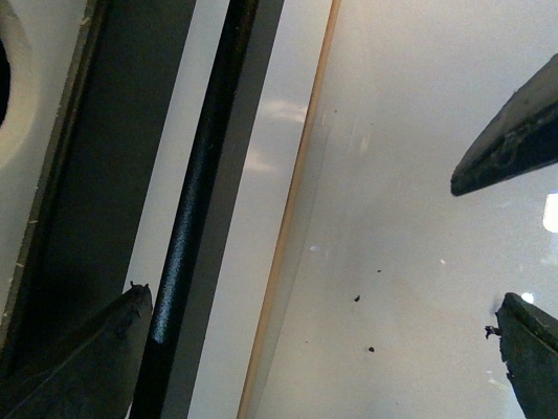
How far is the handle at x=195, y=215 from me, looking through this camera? Maybe 8.3 cm.
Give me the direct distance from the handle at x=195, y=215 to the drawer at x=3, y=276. Best guess: 4.2 cm.
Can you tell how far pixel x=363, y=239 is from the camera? Its depth is about 24.2 cm.
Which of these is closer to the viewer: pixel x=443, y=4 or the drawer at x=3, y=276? The drawer at x=3, y=276, by the look of it.
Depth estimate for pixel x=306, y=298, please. Estimated at 24.6 cm.
